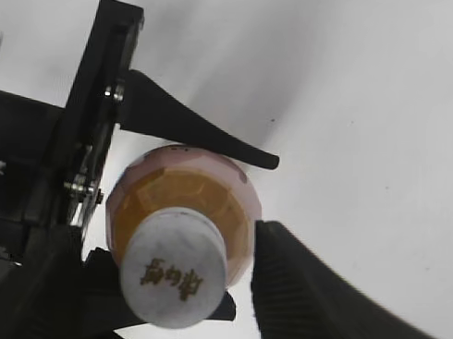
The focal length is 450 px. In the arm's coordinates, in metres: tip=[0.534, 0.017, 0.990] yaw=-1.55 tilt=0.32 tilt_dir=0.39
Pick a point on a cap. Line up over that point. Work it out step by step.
Cap: pixel (173, 269)
Spot straight below the gripper: (168, 257)
Error right in the picture ≈ 0.002 m
Error up in the picture ≈ -0.003 m
Picture right, in the arm's axes = (cos(yaw), sin(yaw)) = (cos(-1.55), sin(-1.55)) = (0.021, -1.000)
Picture up, in the arm's axes = (-sin(yaw), cos(yaw)) = (1.000, 0.021)
Move = error right × picture right + error up × picture up = 0.002 × (0.021, -1.000) + (-0.003) × (1.000, 0.021) = (-0.003, -0.002) m
Target = tip + move = (0.534, 0.017) + (-0.003, -0.002) = (0.531, 0.015) m
Distance to move = √((-0.003)² + (-0.002)²) = 0.004 m
Lined up already (within 0.02 m)? 0.004 < 0.02, so yes
